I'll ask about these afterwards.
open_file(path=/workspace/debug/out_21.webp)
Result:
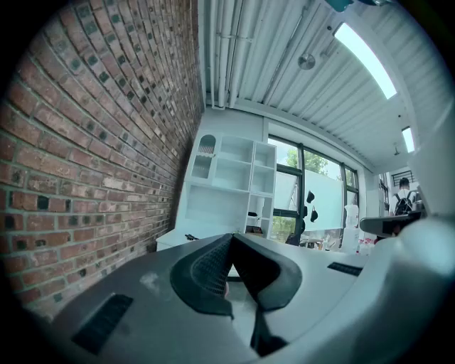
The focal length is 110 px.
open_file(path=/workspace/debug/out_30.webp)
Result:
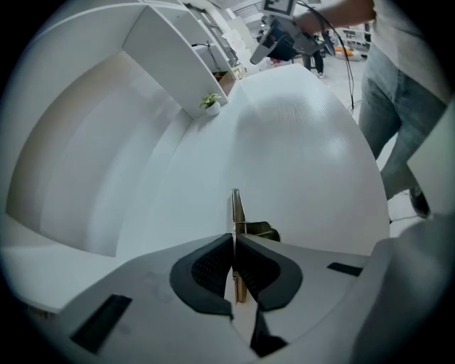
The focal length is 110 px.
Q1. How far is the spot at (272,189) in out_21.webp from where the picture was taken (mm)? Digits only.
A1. 1156

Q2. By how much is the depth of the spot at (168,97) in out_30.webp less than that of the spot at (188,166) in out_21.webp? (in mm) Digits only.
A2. 600

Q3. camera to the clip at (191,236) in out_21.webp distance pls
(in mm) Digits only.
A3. 810

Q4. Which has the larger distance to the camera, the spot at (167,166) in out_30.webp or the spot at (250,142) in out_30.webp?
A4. spot at (167,166) in out_30.webp

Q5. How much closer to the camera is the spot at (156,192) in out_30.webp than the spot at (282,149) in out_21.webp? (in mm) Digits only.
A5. 1698

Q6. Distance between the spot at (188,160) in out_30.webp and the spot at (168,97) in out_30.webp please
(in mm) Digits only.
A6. 497

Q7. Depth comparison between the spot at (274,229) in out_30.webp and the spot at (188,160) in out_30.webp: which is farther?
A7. spot at (188,160) in out_30.webp

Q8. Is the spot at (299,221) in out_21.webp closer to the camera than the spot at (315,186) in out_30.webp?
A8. no

